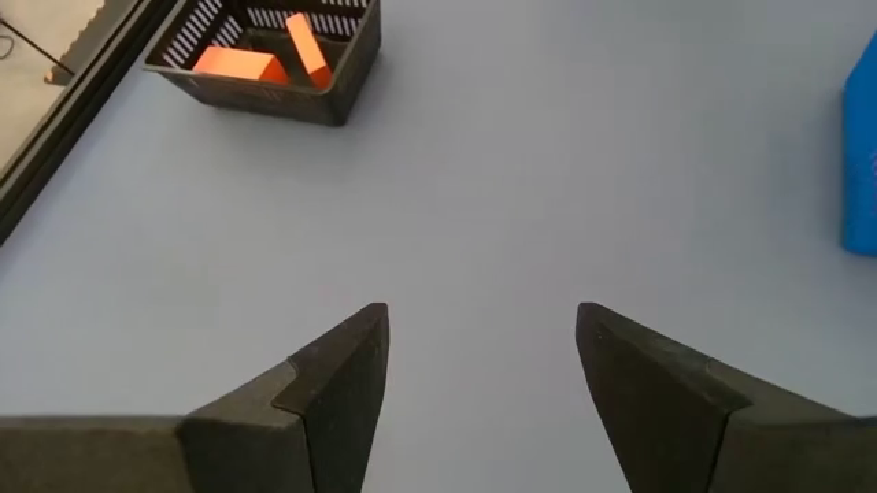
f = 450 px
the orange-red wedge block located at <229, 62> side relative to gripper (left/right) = Left
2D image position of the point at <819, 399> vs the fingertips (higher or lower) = Lower
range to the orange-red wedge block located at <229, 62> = 33.5 cm
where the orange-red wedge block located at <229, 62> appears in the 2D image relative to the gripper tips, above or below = Above
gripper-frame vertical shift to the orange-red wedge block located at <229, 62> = Up by 7.6 cm
